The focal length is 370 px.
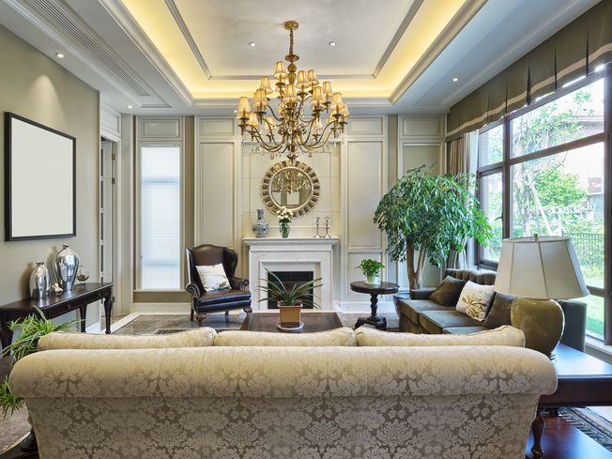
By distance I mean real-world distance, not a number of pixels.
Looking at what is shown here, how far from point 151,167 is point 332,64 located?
2.97m

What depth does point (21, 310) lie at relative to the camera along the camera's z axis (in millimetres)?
2789

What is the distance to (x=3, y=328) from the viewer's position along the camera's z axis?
8.95 ft

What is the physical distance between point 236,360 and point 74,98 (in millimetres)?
3988

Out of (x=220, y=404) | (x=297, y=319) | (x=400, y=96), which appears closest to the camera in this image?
(x=220, y=404)

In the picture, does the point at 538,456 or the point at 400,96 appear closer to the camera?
the point at 538,456

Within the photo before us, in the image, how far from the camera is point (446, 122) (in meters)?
5.55

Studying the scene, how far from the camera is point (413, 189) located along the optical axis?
463cm

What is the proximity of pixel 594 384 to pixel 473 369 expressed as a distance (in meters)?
0.99

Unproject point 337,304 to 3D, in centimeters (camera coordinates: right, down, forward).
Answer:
(46, 112, 554)

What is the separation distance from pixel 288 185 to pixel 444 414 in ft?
14.6

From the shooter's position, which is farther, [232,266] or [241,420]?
[232,266]

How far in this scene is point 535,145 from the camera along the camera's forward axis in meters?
3.91

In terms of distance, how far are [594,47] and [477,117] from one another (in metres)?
1.74

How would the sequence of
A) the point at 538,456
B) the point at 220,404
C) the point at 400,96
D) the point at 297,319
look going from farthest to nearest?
the point at 400,96, the point at 297,319, the point at 538,456, the point at 220,404

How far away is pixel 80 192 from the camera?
4.11 metres

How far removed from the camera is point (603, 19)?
279 centimetres

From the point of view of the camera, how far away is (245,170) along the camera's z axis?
5.52m

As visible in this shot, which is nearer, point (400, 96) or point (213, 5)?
point (213, 5)

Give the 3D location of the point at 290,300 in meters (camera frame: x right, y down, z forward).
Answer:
(-0.14, 0.61, 3.15)

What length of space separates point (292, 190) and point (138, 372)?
14.5 feet

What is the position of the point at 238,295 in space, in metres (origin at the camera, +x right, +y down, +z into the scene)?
(-0.84, 0.82, 4.58)

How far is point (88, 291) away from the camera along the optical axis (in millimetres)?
3485
